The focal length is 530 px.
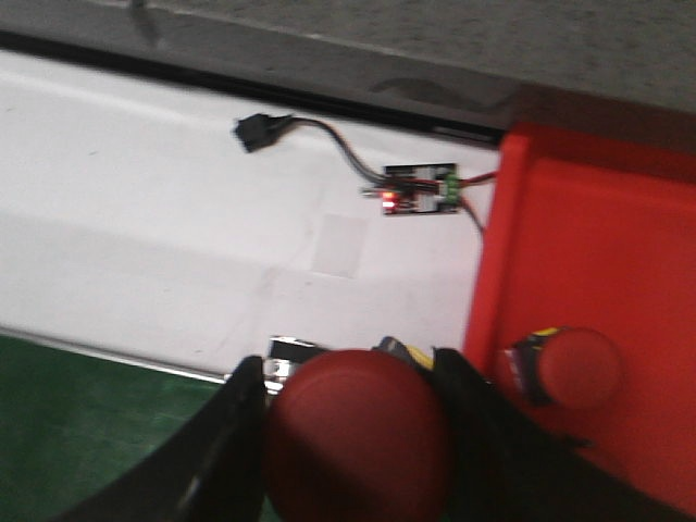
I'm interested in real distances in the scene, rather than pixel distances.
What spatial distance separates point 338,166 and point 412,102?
0.064 meters

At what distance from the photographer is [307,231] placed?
0.351m

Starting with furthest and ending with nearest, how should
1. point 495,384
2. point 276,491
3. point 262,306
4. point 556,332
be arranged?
point 262,306
point 495,384
point 556,332
point 276,491

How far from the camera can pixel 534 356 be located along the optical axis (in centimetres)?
27.4

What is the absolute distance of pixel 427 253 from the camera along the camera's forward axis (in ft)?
1.126

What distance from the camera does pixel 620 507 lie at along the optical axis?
0.199 ft

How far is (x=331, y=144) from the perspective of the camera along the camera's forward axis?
1.200 feet

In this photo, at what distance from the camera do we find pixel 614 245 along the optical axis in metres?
0.331

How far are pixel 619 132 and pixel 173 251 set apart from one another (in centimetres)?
27.5

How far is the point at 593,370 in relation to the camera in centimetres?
24.3

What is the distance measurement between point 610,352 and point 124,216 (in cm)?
29.9

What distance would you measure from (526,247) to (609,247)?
4.9 centimetres

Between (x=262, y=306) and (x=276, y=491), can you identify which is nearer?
(x=276, y=491)

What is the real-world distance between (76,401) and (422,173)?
0.770 ft

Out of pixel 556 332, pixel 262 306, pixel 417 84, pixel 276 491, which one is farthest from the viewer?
pixel 262 306

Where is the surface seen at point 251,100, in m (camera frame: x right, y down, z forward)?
(-0.065, -0.104, 0.376)

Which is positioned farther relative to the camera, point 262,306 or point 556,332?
point 262,306

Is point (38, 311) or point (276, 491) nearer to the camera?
point (276, 491)

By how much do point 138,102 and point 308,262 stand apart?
16.9cm

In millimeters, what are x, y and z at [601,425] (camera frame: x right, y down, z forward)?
(145, 100, 304)

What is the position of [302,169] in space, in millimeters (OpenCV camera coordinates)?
(-28, -54, 362)

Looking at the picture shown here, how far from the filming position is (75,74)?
38.8 cm

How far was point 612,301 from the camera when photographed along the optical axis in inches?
12.67
